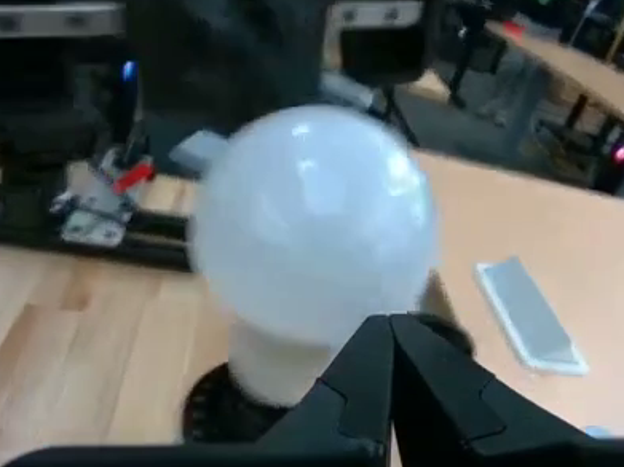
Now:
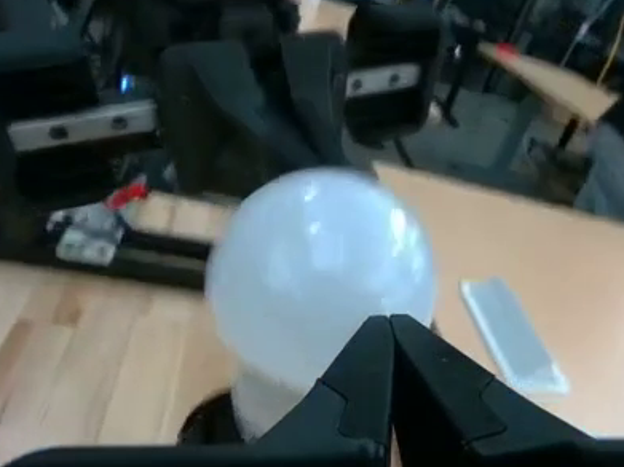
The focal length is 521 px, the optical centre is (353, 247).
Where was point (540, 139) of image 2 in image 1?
[547, 120]
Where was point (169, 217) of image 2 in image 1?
[176, 199]
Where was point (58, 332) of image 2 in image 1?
[66, 317]
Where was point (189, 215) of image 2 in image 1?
[196, 198]
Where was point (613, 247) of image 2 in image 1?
out of view
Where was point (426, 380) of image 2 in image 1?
on the gripper
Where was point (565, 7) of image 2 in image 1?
out of view
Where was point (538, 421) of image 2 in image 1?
on the gripper
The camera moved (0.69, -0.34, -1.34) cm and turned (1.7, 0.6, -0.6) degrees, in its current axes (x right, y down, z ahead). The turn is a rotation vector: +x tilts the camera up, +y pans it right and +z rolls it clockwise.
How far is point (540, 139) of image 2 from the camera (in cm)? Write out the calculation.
Same point in image 1: (547, 120)
Lens distortion: small
Without the rotation = (547, 120) rotated by (-1.7, -0.6, 0.6) degrees = (541, 139)
Disparity in x = 541 - 540 = 1 px, too small to triangulate
Depth ≈ 378.4 cm
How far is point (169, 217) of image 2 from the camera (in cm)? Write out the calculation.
Same point in image 1: (176, 199)
Lens distortion: small
Without the rotation = (176, 199) rotated by (-1.7, -0.6, 0.6) degrees = (171, 213)
Disparity in y = 213 - 217 = -4 px, too small to triangulate
Depth ≈ 62.8 cm
